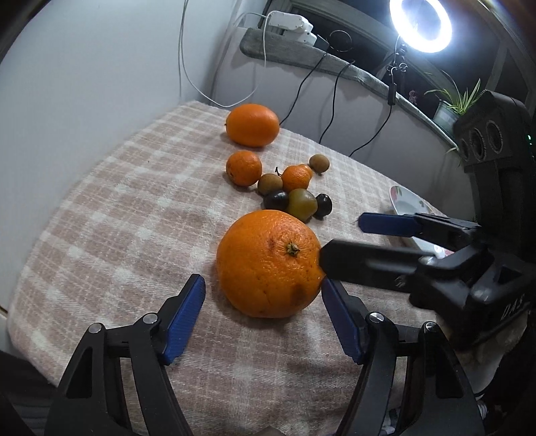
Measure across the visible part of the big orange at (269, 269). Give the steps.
Real size ≈ 6.6 cm
Edges: (261, 210), (276, 317)
Size in the image = √((276 - 261)² + (317 - 210)²) = 108 px
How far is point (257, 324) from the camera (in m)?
0.129
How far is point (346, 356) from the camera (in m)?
0.127
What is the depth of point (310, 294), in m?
0.114
